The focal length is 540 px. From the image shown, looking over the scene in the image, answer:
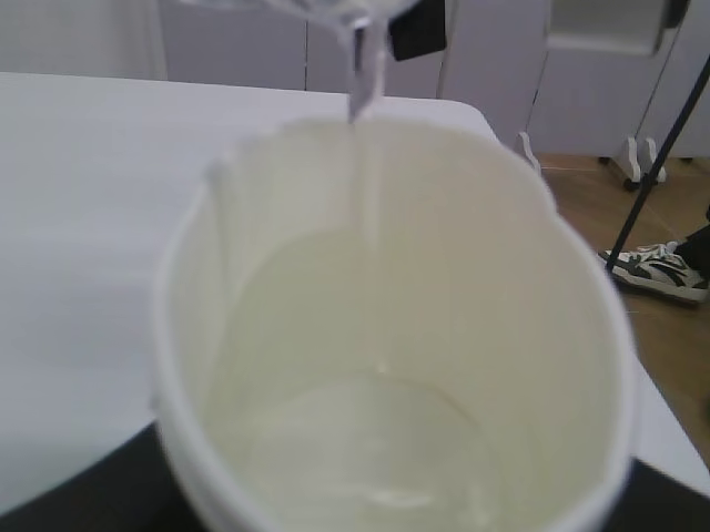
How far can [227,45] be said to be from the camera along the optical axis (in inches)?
63.51

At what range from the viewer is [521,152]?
6.345 feet

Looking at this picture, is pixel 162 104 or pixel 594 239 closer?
pixel 162 104

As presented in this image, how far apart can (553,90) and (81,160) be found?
5.880 feet

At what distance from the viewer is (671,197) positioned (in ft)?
6.29

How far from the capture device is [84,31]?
1.04 m

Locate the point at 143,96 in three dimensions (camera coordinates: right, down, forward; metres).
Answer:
(-0.169, -0.121, 0.439)

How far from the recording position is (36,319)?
233mm

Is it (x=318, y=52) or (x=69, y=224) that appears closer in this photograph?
(x=69, y=224)

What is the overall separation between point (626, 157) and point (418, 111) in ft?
5.98

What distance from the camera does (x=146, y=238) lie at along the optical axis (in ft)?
0.94

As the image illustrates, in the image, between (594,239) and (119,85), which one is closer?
(119,85)

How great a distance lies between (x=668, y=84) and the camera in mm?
1914

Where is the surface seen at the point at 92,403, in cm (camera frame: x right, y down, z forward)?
(-9.6, 5.7, 20.1)

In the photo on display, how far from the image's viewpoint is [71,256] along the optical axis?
0.884 ft

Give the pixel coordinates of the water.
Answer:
(367,132)

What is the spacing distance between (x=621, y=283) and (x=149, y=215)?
1445 millimetres

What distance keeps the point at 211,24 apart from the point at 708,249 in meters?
1.48
